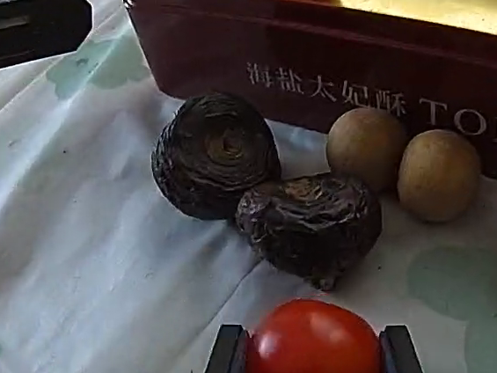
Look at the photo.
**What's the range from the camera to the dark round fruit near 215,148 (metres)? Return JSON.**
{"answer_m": 0.155}

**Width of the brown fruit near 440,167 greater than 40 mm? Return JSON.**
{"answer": false}

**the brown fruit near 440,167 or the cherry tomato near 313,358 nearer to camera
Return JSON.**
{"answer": "cherry tomato"}

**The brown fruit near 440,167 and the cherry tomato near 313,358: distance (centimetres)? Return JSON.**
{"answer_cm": 6.4}

